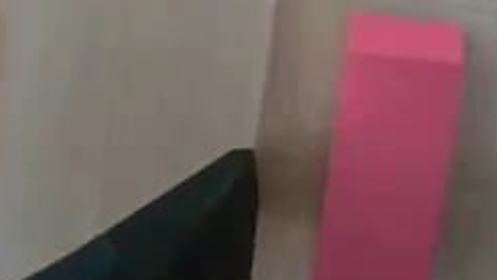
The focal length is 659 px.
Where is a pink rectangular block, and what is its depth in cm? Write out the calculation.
Pixel: (386, 175)
Opposite edges: (330, 163), (445, 179)
Size in the image = sqrt((445 - 330)**2 + (179 - 163)**2) = 116 px
True size ~ 1.8 cm
Distance from the camera = focal length * true size / size in the image = 659 * 1.8 / 116 = 10.2 cm
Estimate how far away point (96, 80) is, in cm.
11.3
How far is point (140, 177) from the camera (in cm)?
11.4
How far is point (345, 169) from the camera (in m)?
0.10
